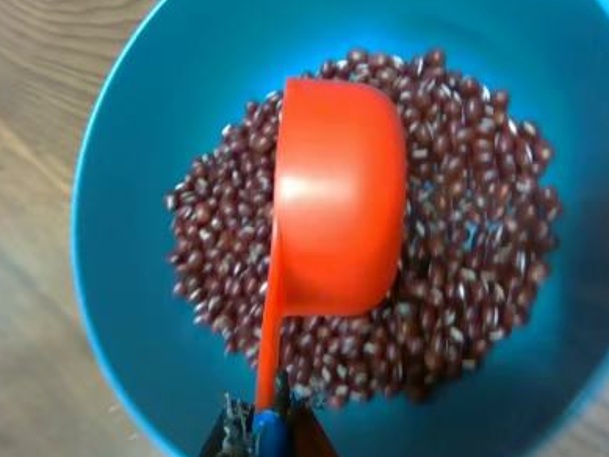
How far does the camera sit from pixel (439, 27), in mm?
Estimated at 176 millimeters.

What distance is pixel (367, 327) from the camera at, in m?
I'd say 0.17 meters.

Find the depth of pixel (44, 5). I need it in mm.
Depth: 350 millimeters.

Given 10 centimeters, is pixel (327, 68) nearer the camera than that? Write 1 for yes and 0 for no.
0

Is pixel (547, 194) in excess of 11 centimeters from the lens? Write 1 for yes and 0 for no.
1

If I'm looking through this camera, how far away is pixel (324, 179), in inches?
Somewhere near 4 inches.

